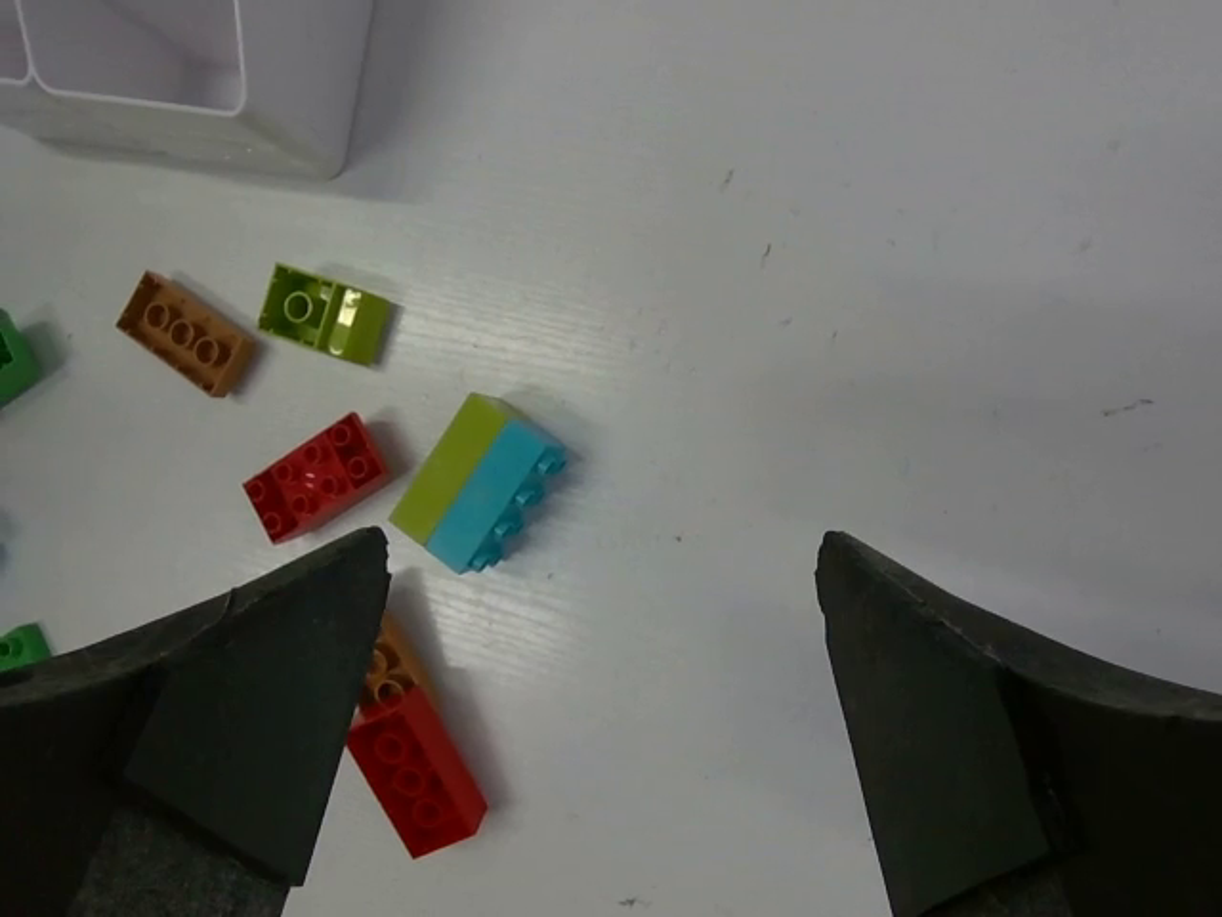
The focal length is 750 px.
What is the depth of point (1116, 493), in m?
0.285
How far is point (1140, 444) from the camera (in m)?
0.284
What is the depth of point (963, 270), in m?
0.296
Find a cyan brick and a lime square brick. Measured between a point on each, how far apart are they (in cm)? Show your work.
Cyan brick: at (524, 457), depth ≈ 29.8 cm
Lime square brick: at (482, 419), depth ≈ 30.1 cm
Difference in the image plane ≈ 2.3 cm
Depth difference = 30.1 - 29.8 = 0.3 cm
Straight-line distance = √(difference in the image plane² + depth difference²) = √(2.3² + 0.3²) = 2.3 cm
